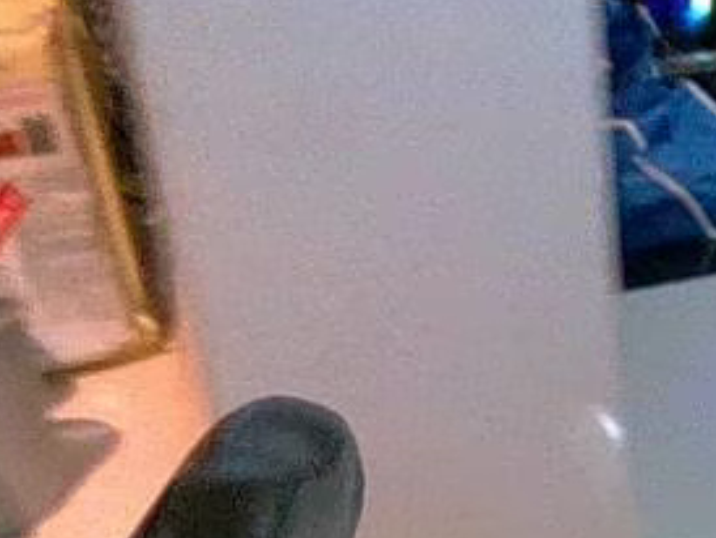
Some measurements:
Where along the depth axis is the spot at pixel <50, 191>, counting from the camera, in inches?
21.9 in
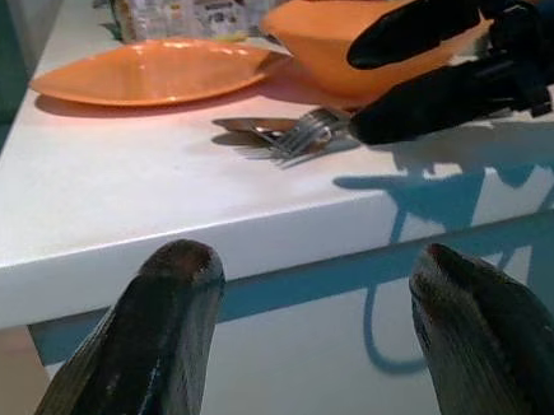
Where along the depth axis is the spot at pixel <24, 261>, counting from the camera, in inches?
9.1 in
